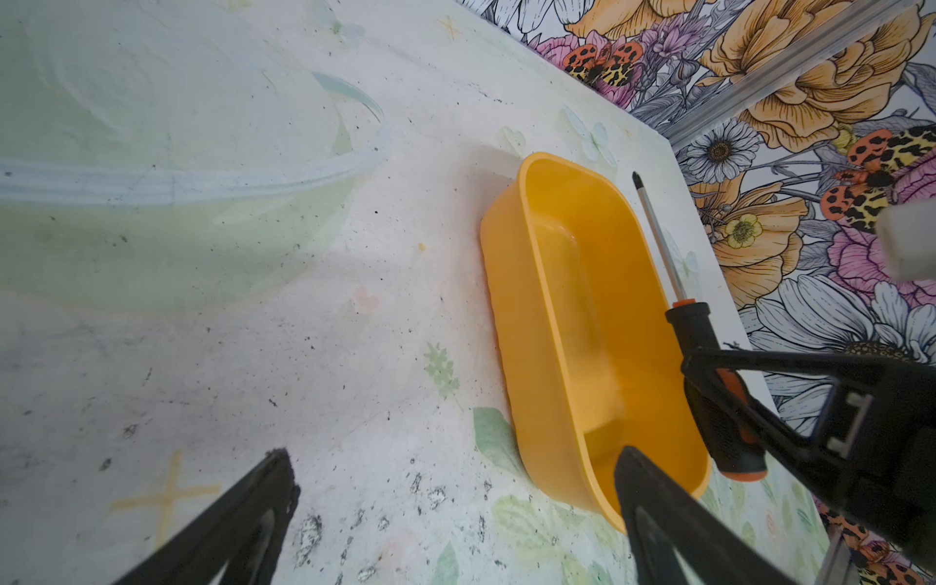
Test item: indicate whether the screwdriver at 736,452 is located left or right of the gripper.

It's right for the screwdriver at 736,452.

how far ahead along the gripper direction is the screwdriver at 736,452
In cm, please. Roughly is fine.

The screwdriver at 736,452 is 6 cm ahead.

